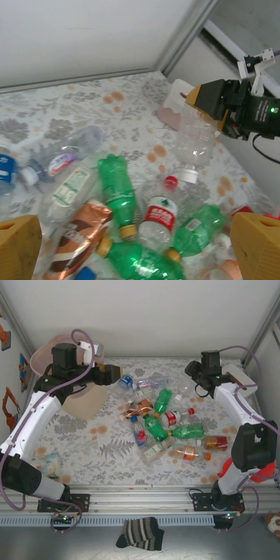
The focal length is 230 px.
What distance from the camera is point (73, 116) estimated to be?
54.8 centimetres

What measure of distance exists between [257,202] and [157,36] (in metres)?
0.616

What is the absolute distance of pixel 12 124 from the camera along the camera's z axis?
0.461 metres

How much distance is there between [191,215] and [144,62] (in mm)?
576

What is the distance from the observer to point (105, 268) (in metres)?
0.375

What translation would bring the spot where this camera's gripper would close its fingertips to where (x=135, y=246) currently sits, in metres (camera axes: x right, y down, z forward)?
(-0.006, 0.144, 0.290)

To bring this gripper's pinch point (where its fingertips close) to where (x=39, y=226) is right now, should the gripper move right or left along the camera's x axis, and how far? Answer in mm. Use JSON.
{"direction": "left", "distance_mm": 40}

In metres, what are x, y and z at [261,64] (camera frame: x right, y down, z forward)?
(0.189, -0.117, 0.364)

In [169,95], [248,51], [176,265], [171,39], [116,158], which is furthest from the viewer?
[171,39]

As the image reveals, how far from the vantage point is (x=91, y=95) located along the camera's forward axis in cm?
61.8

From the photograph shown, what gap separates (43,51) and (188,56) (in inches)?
22.33

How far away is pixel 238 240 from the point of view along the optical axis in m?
0.089

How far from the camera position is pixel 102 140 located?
19.54 inches

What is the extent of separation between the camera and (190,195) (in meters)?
0.576

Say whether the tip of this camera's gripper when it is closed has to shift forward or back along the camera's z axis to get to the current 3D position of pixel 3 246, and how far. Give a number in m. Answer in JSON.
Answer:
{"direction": "back", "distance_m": 0.026}

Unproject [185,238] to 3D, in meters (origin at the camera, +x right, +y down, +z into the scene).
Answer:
(0.087, 0.191, 0.446)

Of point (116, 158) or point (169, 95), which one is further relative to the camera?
point (169, 95)

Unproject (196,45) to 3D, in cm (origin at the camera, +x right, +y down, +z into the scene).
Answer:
(21.1, -35.4, 86.7)

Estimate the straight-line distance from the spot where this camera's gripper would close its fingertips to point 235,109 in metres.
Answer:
0.305

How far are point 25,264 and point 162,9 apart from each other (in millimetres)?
758

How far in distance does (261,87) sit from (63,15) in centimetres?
42.9

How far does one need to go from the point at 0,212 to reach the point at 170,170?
384mm

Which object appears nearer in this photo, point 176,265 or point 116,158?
point 176,265

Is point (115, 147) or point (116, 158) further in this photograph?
point (115, 147)

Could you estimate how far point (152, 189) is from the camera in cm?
53.2

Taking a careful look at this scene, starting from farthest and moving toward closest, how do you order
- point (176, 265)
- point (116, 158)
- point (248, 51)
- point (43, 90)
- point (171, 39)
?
point (171, 39), point (248, 51), point (43, 90), point (116, 158), point (176, 265)

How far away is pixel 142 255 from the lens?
0.372m
